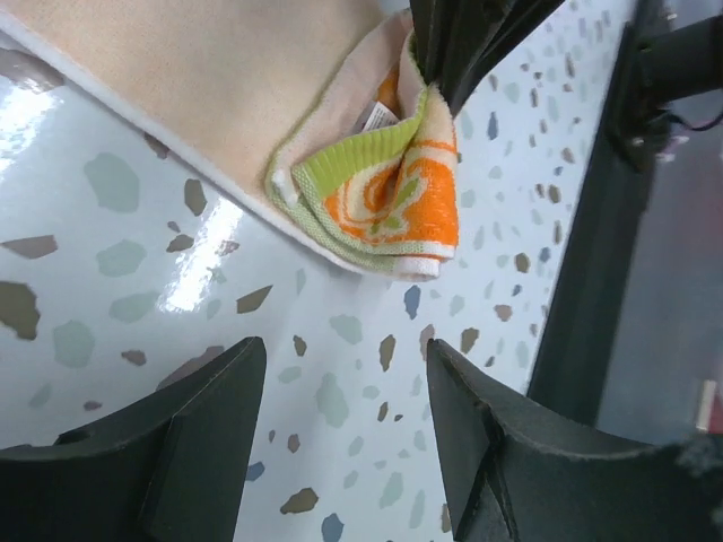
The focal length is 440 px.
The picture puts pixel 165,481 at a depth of 7 centimetres.
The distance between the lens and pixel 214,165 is 17 centimetres.
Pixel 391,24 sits 21 centimetres from the camera.
